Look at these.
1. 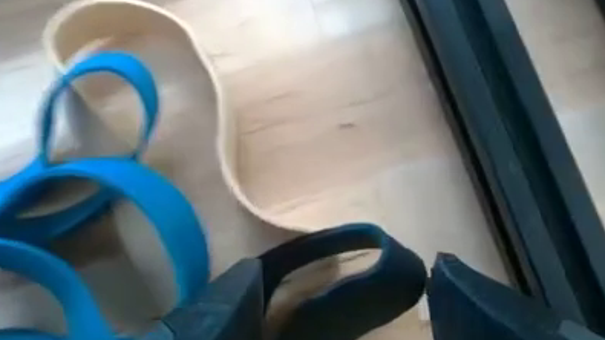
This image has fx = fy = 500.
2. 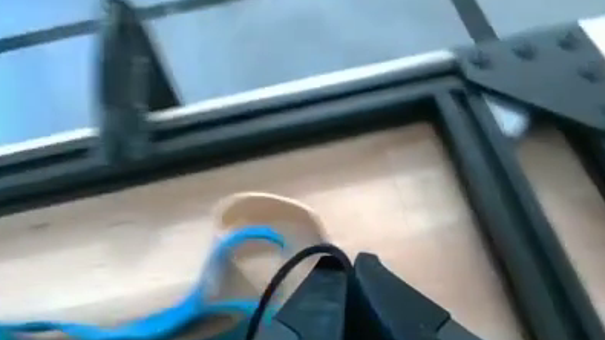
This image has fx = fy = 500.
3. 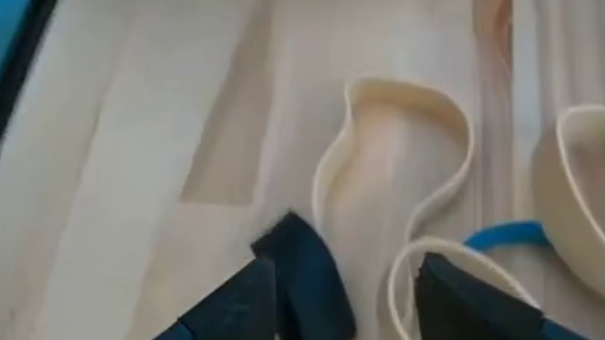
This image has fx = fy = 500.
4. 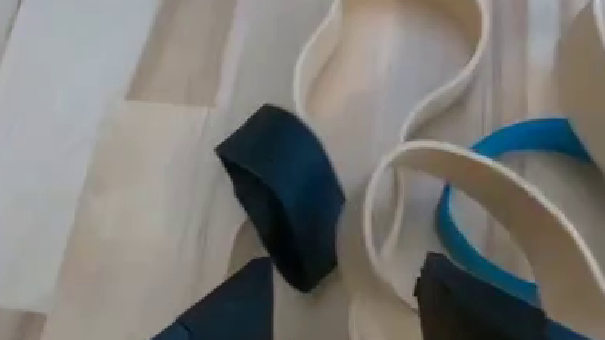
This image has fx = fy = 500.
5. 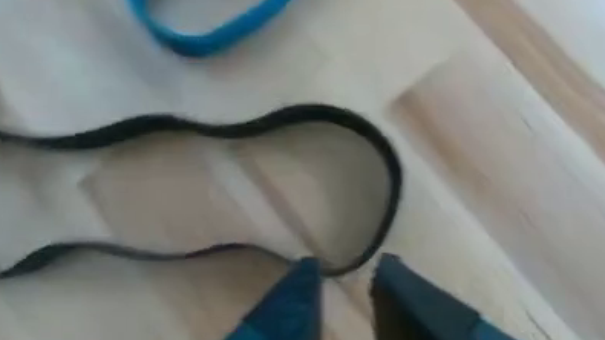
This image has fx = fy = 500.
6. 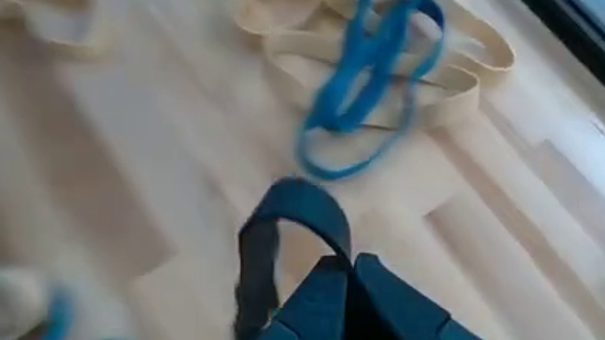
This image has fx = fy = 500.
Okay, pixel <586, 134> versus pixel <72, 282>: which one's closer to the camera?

pixel <72, 282>

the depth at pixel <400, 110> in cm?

33.5 cm

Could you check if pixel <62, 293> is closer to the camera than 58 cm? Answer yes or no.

yes

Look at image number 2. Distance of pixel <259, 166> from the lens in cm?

23.4 cm

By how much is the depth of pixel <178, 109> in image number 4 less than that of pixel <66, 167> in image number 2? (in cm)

7.0 cm

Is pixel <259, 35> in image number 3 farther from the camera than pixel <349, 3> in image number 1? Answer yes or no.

yes

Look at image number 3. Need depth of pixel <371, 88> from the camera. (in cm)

18.7 cm

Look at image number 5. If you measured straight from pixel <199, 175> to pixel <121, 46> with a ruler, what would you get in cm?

5.1 cm

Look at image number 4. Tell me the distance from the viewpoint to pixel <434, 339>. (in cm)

9.2 cm

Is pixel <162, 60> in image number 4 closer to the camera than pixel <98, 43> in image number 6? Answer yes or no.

yes

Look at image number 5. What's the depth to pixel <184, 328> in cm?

15.0 cm

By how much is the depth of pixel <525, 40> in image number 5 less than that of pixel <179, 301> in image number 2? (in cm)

3.5 cm

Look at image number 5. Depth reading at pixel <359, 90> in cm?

16.3 cm

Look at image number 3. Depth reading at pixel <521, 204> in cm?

16.5 cm

